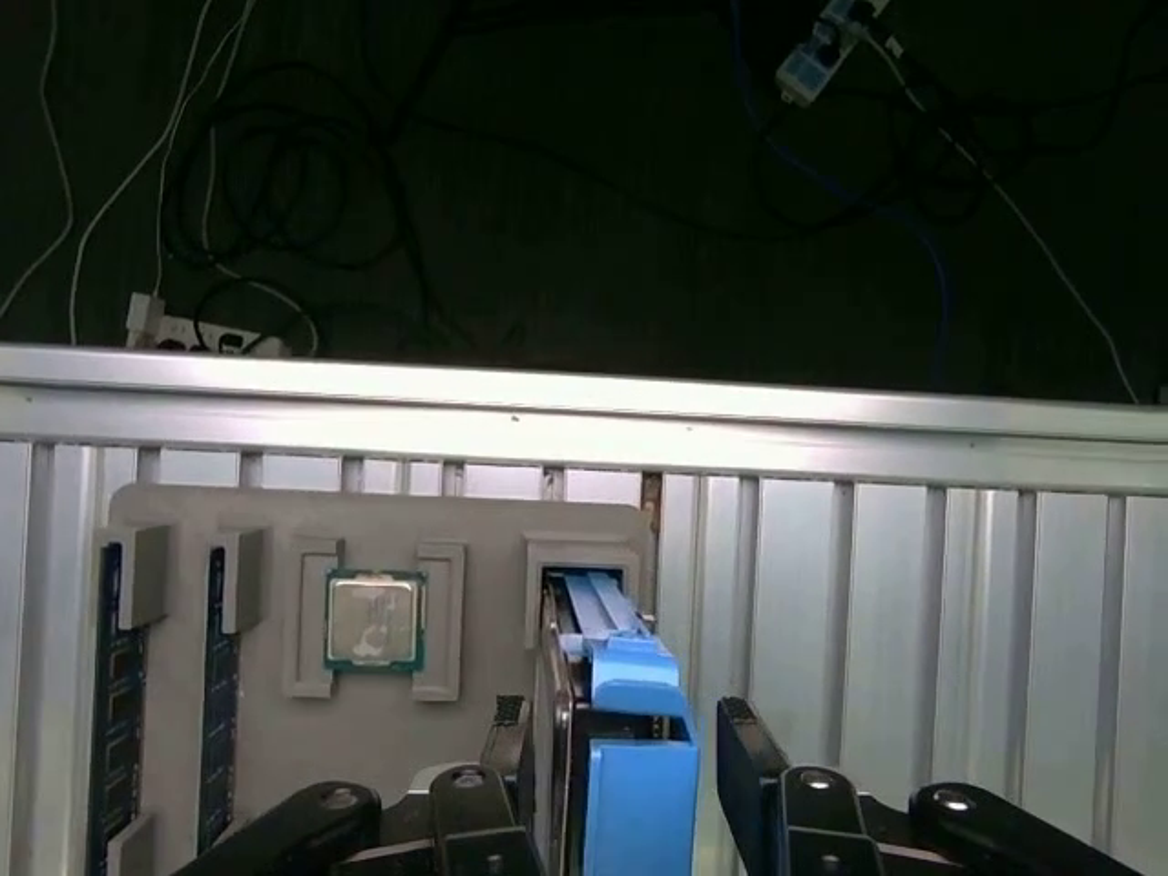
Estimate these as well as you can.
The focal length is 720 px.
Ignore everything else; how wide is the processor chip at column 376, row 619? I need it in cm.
Around 3.6 centimeters, I'd say.
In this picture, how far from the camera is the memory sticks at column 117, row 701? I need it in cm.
25.6 centimeters, roughly.
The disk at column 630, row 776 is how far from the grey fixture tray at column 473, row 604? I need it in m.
They're about 0.156 meters apart.
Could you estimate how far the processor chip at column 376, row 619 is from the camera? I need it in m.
Maybe 0.266 meters.
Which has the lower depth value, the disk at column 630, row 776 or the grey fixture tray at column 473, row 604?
The disk is nearer the lens.
